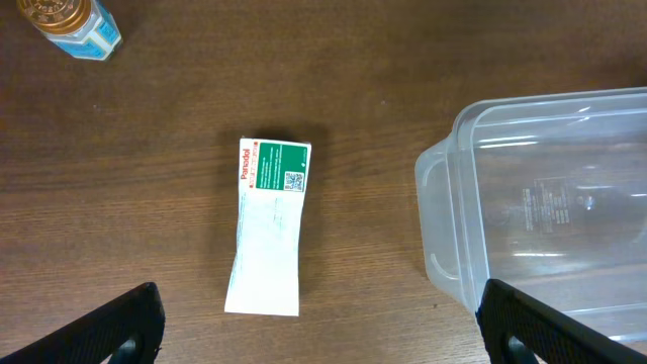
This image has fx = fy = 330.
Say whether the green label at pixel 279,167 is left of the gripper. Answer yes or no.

Yes

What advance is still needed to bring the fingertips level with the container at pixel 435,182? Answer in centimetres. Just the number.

17.2

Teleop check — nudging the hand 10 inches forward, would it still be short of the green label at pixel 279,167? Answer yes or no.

No

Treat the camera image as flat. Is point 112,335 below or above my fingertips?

Below

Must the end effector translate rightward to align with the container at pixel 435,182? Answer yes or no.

Yes

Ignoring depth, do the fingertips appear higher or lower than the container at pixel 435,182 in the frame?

Lower

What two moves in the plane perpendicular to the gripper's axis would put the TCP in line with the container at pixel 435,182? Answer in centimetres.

9.1 to the right, then 4.6 down

